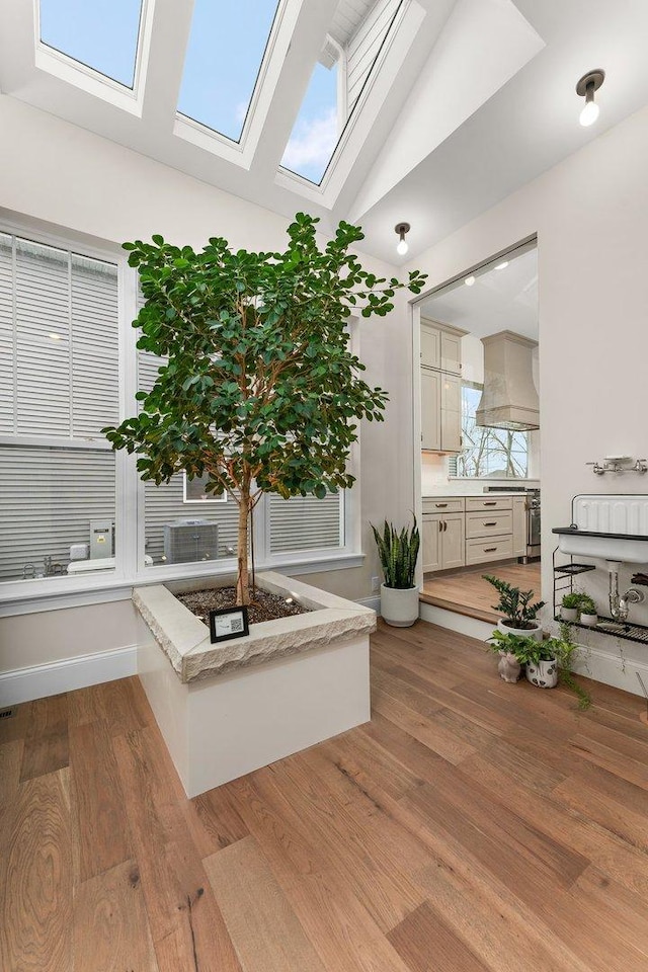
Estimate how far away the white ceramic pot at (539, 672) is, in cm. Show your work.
Edge pixels: (525, 674), (558, 674)
Real size: about 16.6 cm
Size in pixels = 558 - 525 = 33 px
Focal length: about 410 px
Distance = focal length * real size / size in pixels = 410 * 16.6 / 33 = 206.2 cm
